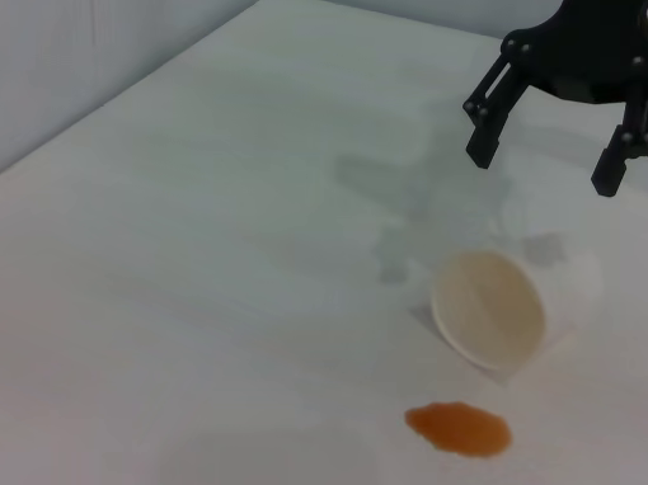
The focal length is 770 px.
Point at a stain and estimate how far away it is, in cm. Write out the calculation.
Pixel: (460, 428)
Edge pixels: (406, 416), (511, 439)
Span in the image = √((511 - 406)² + (439 - 416)²) = 107 px
Actual span ≈ 5.4 cm
Depth = focal length × actual span / span in the image = 770 × 5.4 / 107 = 38.9 cm
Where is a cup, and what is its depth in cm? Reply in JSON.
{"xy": [491, 309], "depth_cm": 45.0}
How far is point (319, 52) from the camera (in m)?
0.796
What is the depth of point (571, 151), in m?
0.668
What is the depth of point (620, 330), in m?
0.478
